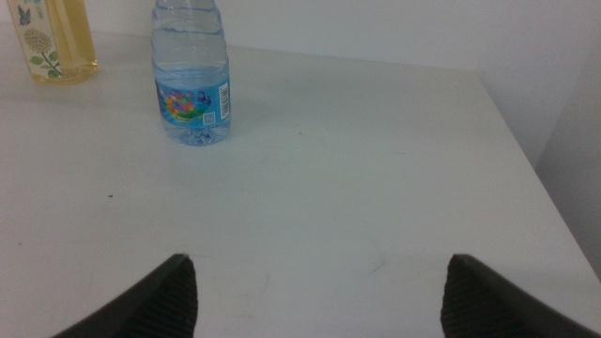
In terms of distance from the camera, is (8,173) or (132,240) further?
(8,173)

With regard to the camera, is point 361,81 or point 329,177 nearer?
point 329,177

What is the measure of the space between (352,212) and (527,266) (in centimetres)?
13.3

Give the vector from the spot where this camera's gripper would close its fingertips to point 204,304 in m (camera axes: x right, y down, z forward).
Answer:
(-0.067, 0.054, 0.148)

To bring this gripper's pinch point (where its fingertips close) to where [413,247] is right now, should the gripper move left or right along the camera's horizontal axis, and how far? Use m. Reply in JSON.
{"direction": "right", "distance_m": 0.078}

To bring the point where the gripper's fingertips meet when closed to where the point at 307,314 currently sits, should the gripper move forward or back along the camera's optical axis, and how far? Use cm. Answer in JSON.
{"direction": "forward", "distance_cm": 14.8}

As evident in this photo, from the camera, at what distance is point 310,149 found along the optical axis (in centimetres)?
41.4

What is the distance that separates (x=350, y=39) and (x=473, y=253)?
37.1 centimetres

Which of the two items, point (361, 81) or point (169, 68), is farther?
point (361, 81)

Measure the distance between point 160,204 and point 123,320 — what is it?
267 millimetres

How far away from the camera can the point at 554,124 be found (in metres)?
0.644

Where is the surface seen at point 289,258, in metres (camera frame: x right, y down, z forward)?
(-0.008, 0.064, 0.302)

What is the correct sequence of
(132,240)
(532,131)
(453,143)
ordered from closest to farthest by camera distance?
(132,240), (453,143), (532,131)

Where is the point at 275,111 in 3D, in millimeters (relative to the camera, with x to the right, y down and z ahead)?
(-28, -63, 470)

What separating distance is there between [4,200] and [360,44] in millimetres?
457

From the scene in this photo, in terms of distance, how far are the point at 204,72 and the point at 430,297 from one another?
252 mm

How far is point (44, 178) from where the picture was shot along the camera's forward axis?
34.9 centimetres

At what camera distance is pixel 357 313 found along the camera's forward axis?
27.0 cm

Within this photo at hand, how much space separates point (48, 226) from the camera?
1.010 feet

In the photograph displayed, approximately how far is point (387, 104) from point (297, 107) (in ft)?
0.359

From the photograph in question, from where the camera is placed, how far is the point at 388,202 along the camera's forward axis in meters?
0.361

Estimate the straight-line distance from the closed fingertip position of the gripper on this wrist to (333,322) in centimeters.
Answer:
16.0

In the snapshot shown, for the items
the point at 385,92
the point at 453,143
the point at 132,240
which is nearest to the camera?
the point at 132,240

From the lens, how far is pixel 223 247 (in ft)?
1.001

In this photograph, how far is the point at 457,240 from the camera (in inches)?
13.01

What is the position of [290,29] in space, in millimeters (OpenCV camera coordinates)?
(-14, -192, 591)

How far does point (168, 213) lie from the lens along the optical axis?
328 mm
